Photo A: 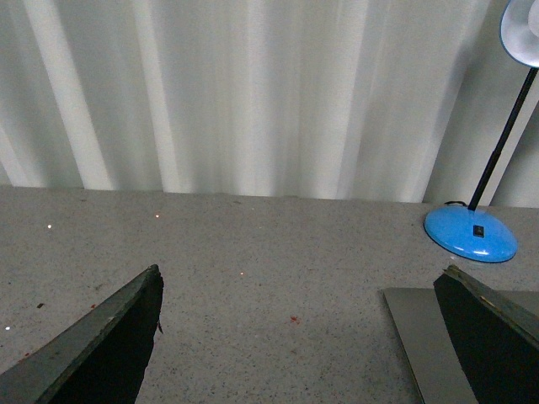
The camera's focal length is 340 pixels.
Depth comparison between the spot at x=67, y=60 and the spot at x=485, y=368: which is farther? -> The spot at x=67, y=60.
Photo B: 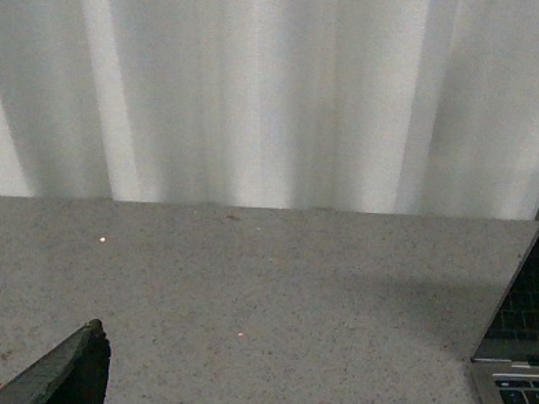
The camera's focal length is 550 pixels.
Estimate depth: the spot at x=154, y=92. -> 59.2 cm.
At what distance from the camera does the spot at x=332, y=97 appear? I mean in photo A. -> 54.1 cm.
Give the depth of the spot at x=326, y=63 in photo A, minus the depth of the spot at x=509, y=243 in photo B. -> -8.3 cm.
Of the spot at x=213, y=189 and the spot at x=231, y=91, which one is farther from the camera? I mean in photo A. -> The spot at x=213, y=189.
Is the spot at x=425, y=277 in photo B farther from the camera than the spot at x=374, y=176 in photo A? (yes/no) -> No.
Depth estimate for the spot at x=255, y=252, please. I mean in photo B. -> 56.9 cm.
